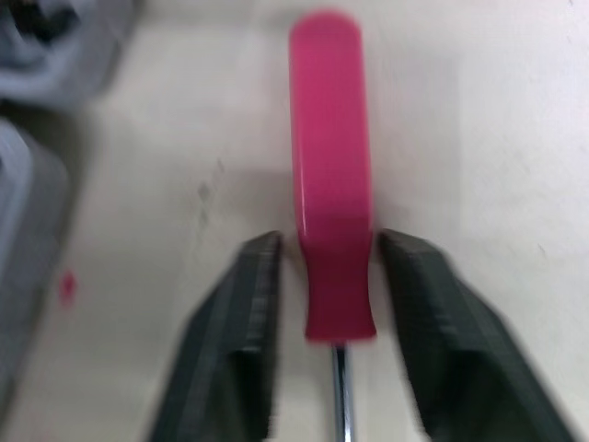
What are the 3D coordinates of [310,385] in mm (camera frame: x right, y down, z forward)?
(4, 44, 96)

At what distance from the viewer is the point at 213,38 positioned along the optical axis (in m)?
0.11

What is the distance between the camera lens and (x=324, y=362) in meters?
0.10

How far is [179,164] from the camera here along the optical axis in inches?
4.24

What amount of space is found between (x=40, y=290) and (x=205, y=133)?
66mm

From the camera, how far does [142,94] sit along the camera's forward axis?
0.362 ft

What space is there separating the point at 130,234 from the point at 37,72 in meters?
0.05

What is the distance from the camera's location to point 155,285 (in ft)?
0.34

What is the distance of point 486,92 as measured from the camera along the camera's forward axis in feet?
0.35

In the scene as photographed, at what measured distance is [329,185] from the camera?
96 millimetres

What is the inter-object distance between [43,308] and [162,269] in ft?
0.12

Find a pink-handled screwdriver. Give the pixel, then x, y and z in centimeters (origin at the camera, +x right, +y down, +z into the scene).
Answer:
(332, 166), at (1.0, -1.5, 9.6)

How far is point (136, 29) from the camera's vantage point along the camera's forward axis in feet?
0.37

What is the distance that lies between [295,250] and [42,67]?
0.286ft

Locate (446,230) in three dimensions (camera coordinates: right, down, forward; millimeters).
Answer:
(43, 2, 103)
